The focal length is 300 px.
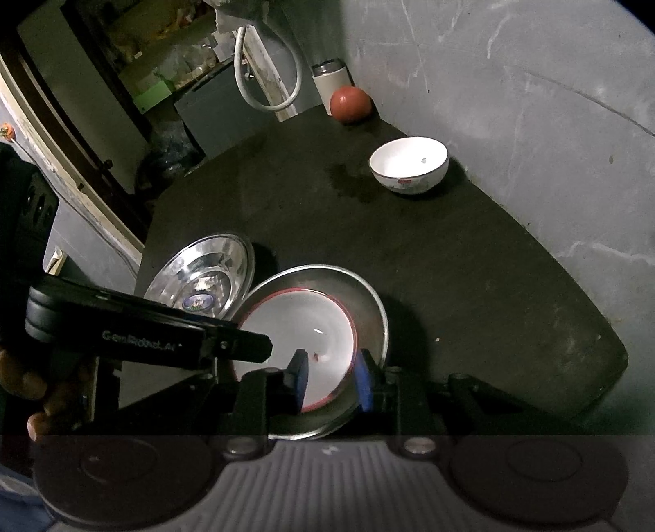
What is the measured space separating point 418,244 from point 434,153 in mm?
125

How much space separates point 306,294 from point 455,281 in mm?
127

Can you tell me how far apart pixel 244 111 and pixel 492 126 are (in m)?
1.13

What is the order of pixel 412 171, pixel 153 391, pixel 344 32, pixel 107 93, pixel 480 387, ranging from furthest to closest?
pixel 107 93, pixel 344 32, pixel 412 171, pixel 153 391, pixel 480 387

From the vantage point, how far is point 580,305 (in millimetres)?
180

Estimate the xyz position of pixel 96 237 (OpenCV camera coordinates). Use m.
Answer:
(-0.847, -0.156, 0.860)

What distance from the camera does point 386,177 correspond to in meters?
0.30

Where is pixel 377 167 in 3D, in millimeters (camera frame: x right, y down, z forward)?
(53, -127, 324)

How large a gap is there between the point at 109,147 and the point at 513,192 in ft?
6.98

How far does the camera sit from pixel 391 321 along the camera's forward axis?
0.24 metres

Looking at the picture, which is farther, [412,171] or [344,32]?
[344,32]

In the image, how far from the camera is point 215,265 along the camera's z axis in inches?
13.41

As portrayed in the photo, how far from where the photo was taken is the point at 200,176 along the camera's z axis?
1.954 feet

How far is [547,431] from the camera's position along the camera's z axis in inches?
2.02

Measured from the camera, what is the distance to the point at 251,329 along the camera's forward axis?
0.20 m

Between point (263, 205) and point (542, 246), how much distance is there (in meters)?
0.35

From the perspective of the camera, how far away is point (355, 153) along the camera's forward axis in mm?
415

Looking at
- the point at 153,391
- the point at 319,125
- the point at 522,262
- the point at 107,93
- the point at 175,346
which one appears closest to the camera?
the point at 175,346

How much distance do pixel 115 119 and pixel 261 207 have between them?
1895 millimetres

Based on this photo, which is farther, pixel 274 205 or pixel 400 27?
pixel 274 205

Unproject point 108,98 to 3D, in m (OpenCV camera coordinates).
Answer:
(-1.438, -1.181, 1.312)

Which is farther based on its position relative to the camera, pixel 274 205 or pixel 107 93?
pixel 107 93

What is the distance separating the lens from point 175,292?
34.4cm
